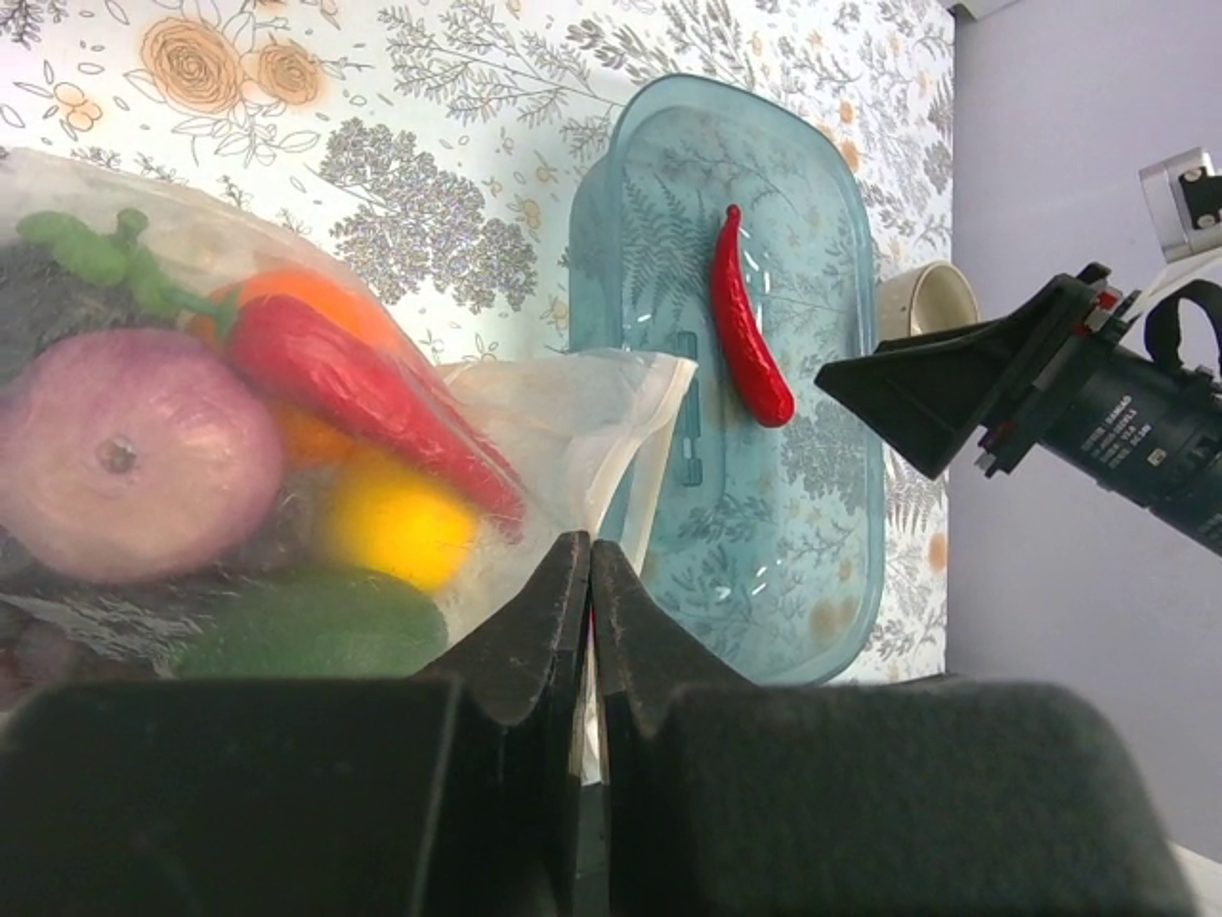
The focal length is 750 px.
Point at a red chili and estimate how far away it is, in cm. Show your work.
Pixel: (760, 386)
Opposite edges: (719, 236), (773, 426)
Size in pixels = √((773 − 719)² + (426 − 236)²) = 198 px
Real size ≈ 13.9 cm
Depth = focal length × real size / size in pixels = 750 × 13.9 / 198 = 52.7 cm
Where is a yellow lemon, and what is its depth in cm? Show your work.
Pixel: (392, 520)
Opposite edges: (331, 497), (470, 545)
Size in pixels = √((470 − 331)² + (545 − 497)²) = 147 px
Real size ≈ 5.4 cm
Depth = focal length × real size / size in pixels = 750 × 5.4 / 147 = 27.6 cm
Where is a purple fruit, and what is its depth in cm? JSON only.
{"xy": [142, 459], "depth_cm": 22.5}
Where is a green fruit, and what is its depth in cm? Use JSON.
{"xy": [302, 621], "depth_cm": 24.6}
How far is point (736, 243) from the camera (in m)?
0.524
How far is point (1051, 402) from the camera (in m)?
0.315
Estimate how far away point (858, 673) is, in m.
0.659
